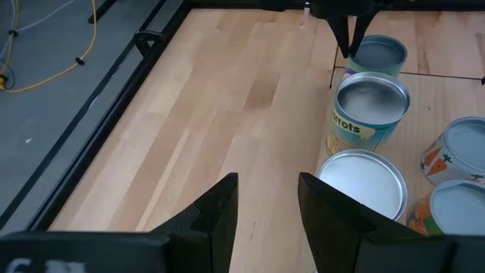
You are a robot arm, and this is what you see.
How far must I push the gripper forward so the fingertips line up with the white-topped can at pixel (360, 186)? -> 3.1 inches.
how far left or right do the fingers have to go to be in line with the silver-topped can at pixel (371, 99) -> Right: 4.6 inches.
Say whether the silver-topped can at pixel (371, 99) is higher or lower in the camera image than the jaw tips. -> Higher.
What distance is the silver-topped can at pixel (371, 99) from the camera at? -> 9.7 inches.
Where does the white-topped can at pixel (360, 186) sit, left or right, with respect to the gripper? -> Right.
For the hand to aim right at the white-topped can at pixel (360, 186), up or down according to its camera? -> Down.
